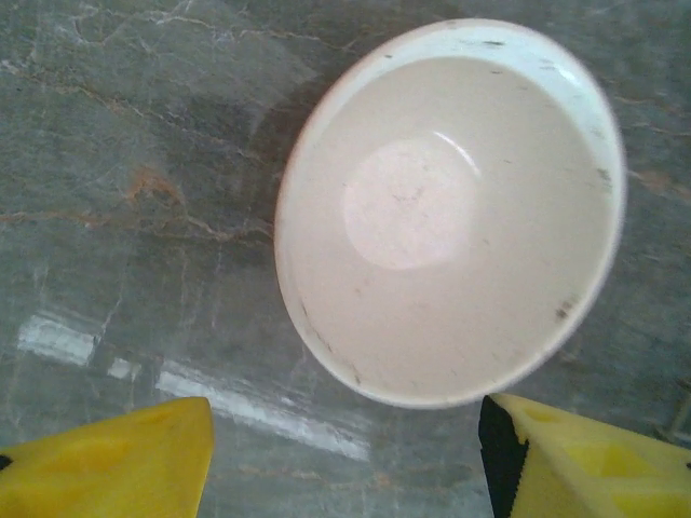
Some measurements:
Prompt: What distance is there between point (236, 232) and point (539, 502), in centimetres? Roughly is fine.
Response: About 13 cm.

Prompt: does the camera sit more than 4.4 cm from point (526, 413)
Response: Yes.

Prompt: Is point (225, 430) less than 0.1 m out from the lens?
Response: No.

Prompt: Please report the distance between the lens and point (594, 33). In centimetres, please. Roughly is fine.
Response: About 18 cm.

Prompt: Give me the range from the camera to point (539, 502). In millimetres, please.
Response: About 66 mm.

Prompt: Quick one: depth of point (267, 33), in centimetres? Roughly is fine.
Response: About 15 cm.

